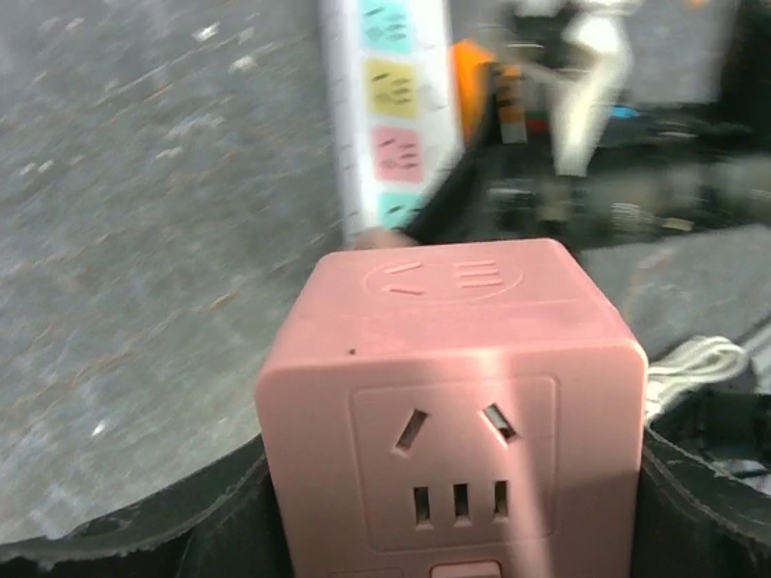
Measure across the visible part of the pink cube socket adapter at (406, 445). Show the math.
Actual size ≈ 5.8 cm
Opposite edges: (267, 457), (642, 426)
Size in the image = √((642 − 267)² + (457 − 426)²) = 376 px
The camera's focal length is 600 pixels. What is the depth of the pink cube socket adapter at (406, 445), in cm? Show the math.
Depth = focal length × actual size ÷ size in the image = 600 × 5.8 ÷ 376 = 9.3 cm
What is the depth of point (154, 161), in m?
0.319
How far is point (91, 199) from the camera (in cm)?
30.1
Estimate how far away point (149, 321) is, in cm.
31.3
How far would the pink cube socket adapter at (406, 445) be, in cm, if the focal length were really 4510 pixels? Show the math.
Depth = focal length × actual size ÷ size in the image = 4510 × 5.8 ÷ 376 = 69.6 cm
